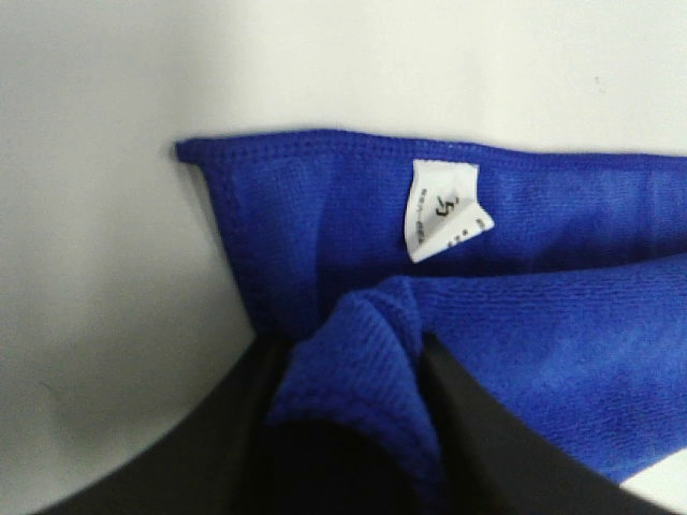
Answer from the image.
Quick one: depth of the point at (293, 470)?
9.9 cm
Work out how far the white tag @ (442, 208) is from the point at (322, 288).
3.9 cm
Where along the depth axis is the white tag @ (442, 208), counting from the camera?
13.8 cm
What is the depth value of the point at (546, 57)?
16.6 cm
